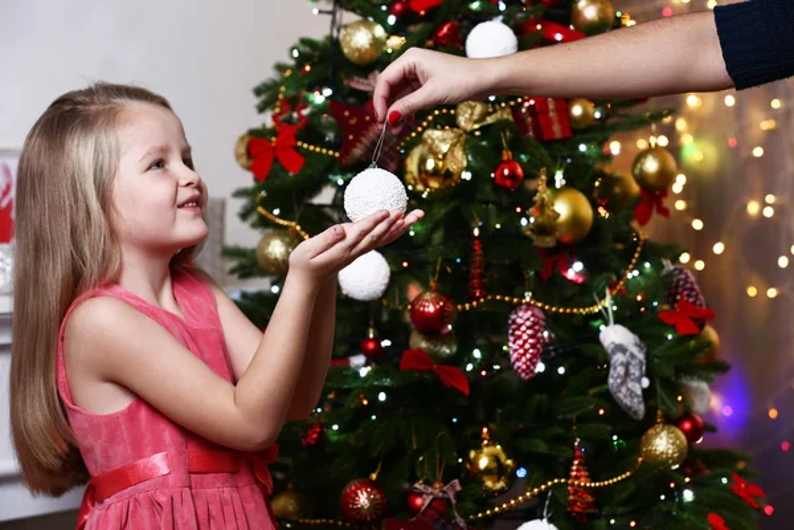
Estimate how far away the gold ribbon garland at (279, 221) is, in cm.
226.2
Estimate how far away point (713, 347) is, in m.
2.36
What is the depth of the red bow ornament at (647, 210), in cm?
240.0
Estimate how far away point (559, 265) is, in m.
2.17
